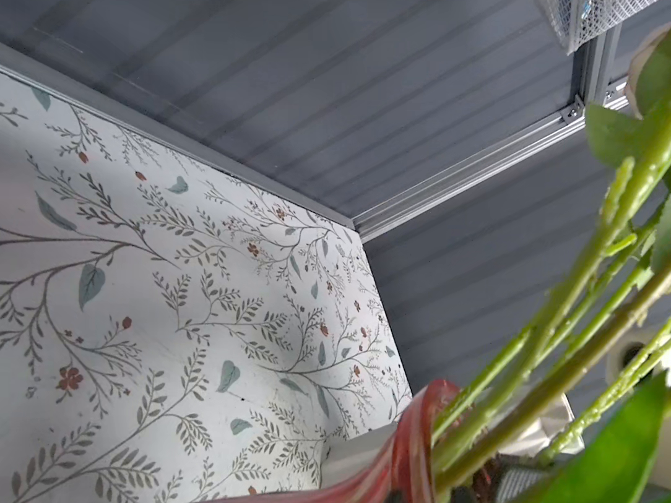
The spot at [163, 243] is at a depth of 37.6 centimetres.
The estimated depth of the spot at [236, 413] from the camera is 35.8 centimetres.
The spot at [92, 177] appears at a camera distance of 34.7 centimetres.
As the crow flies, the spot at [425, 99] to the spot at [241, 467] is 43.8 centimetres.
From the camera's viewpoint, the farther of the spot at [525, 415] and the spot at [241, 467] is the spot at [241, 467].
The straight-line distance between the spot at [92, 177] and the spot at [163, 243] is 6.3 centimetres.
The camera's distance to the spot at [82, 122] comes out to 36.1 centimetres.
